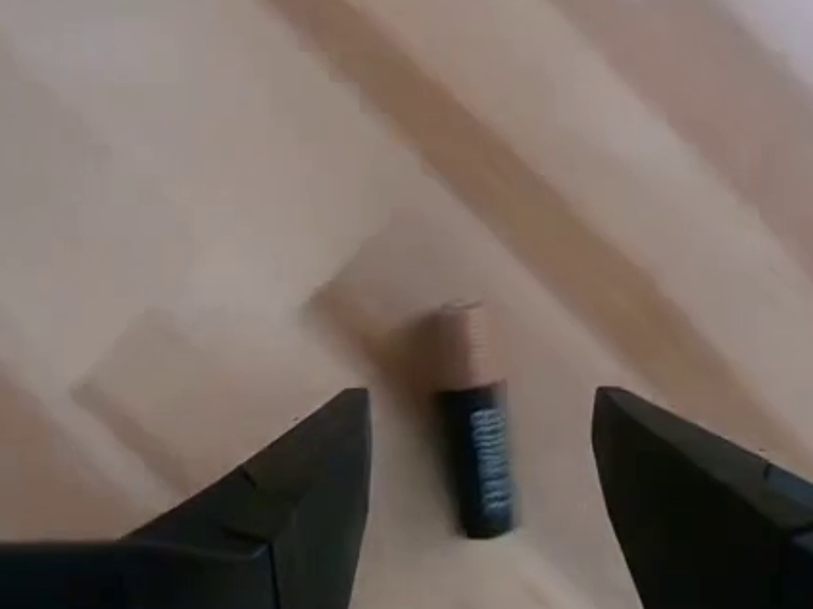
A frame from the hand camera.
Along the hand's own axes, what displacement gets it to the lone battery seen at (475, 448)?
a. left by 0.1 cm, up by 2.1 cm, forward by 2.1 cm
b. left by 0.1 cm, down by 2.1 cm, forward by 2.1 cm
b. left by 0.1 cm, down by 2.1 cm, forward by 2.1 cm
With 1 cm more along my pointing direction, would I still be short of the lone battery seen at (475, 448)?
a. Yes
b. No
a. Yes
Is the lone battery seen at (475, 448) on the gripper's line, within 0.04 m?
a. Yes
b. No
a. Yes
